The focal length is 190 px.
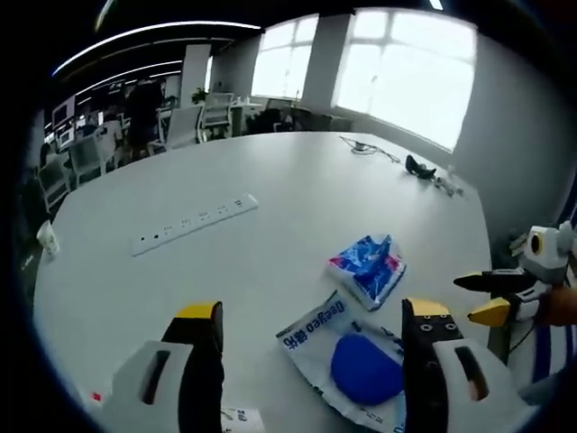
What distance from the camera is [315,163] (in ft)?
2.23

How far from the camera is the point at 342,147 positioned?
3.148ft

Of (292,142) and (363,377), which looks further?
(292,142)

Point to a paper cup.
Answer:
(43, 239)

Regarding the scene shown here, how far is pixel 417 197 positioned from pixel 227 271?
2.187 feet

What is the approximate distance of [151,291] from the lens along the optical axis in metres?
0.20

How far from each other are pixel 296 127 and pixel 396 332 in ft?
9.13

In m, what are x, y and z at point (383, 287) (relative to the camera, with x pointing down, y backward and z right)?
(0.105, -0.280, 0.125)

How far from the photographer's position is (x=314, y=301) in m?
0.26

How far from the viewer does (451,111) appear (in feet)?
4.39

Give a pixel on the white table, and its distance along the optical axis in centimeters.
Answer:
(270, 180), 51.8 centimeters

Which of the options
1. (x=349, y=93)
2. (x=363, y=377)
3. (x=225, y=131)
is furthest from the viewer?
(x=225, y=131)

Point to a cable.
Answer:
[361, 146]

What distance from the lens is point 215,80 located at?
13.204 feet

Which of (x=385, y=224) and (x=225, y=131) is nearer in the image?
(x=385, y=224)

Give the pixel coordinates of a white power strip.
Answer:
(194, 224)

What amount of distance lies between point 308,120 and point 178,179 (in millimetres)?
2272

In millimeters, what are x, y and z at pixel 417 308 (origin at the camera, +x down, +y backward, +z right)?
(51, -91, 66)

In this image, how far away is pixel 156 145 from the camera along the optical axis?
153.3 cm

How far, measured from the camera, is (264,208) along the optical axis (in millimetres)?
409

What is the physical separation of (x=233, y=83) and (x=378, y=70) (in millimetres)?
3890
